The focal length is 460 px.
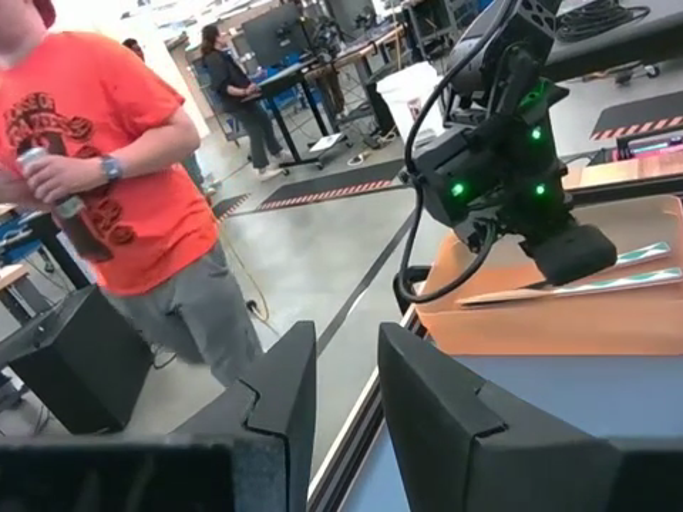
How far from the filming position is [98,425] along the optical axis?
2.135 m

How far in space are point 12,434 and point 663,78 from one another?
458.2 centimetres

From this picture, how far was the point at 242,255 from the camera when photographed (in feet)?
11.549

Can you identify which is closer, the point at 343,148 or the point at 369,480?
the point at 369,480

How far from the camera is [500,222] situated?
0.448m

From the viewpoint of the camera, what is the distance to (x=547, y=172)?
419 millimetres

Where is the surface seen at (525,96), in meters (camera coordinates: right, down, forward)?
(0.147, -0.129, 0.383)

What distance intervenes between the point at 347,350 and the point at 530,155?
1723mm

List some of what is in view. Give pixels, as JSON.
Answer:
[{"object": "orange shirt", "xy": [80, 150]}, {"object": "can", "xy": [33, 158]}]

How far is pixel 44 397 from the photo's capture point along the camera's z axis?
2037 millimetres

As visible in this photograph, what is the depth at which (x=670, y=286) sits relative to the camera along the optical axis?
41.3 centimetres

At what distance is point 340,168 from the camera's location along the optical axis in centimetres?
431.7

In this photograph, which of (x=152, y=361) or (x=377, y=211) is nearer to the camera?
(x=152, y=361)

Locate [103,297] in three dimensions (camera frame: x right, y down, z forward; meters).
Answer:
(-1.304, 0.229, 2.414)

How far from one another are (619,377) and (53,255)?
3.273 metres

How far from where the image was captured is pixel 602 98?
3.306 metres

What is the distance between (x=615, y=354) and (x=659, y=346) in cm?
3.5

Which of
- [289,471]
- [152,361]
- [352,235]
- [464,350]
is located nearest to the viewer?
[289,471]
